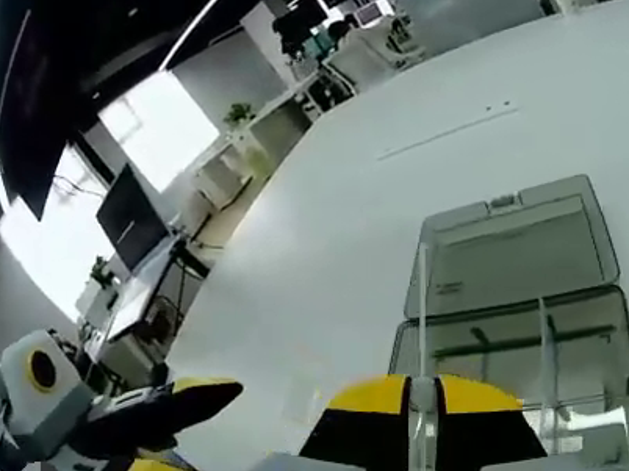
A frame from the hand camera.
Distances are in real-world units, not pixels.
| the spot at (x=448, y=179) distance from the spot at (x=204, y=191) | 5074 millimetres |
| the spot at (x=614, y=442) range from camera | 106 millimetres |
| lens-to-spot at (x=273, y=343) distance | 431 millimetres |
| farther item, the spot at (x=448, y=179) vs the spot at (x=323, y=384) | the spot at (x=448, y=179) |
| depth at the spot at (x=138, y=257) | 950 millimetres |
| the spot at (x=204, y=191) vs the spot at (x=448, y=404) nearer | the spot at (x=448, y=404) |
